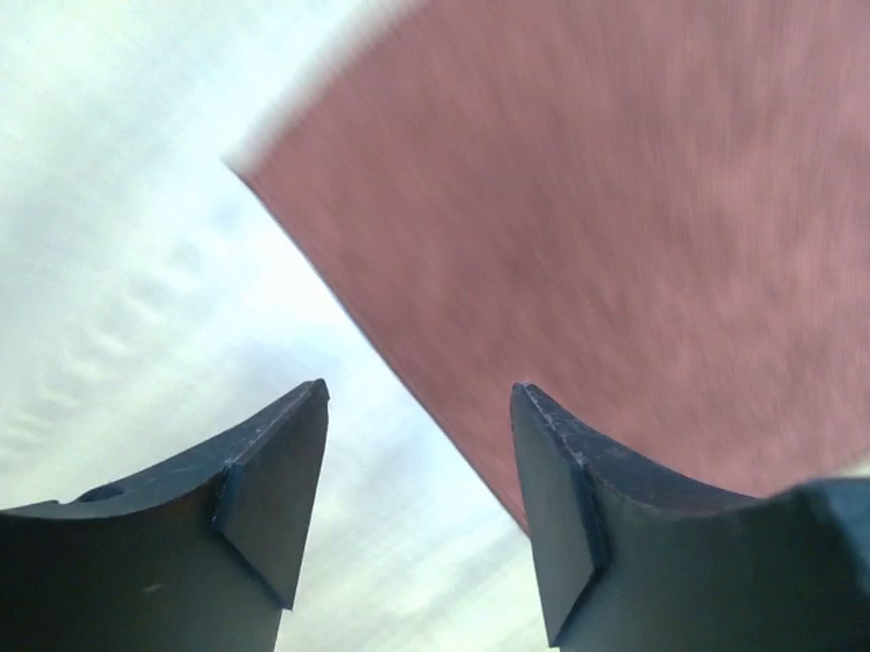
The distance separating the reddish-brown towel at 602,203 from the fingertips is 0.138 meters.
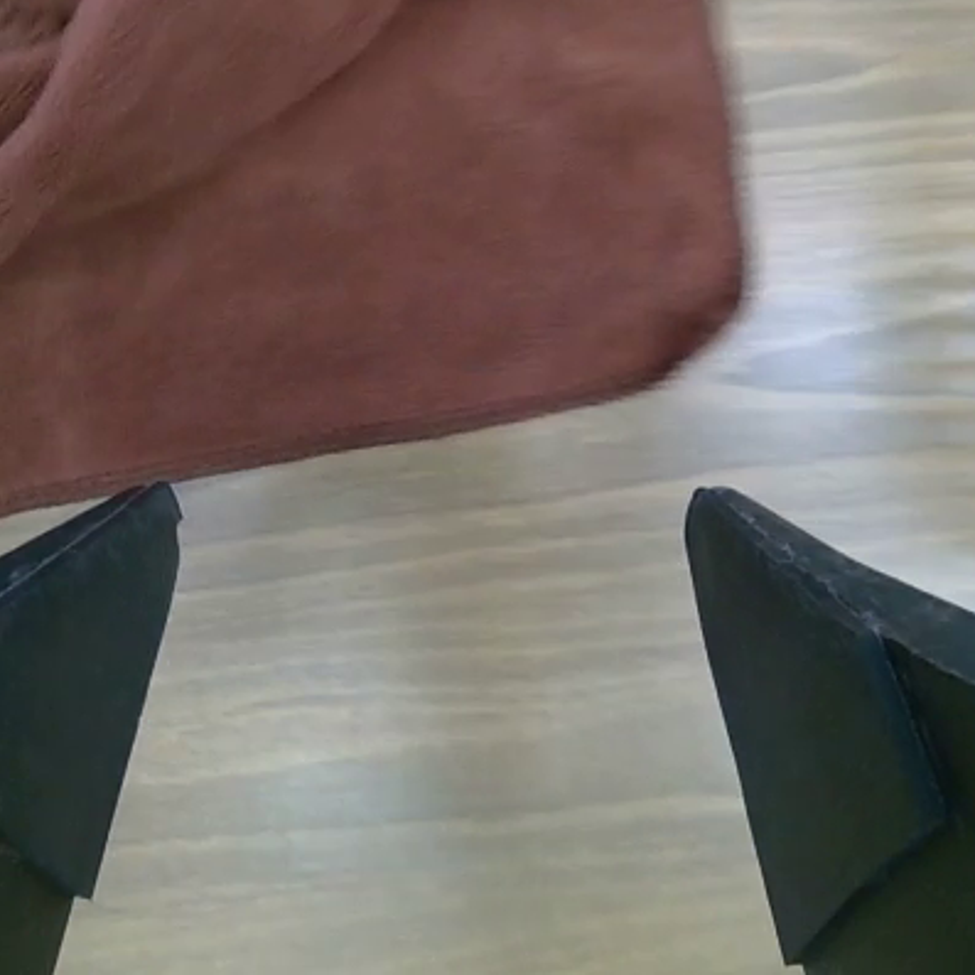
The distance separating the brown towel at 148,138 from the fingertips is 0.091 meters.
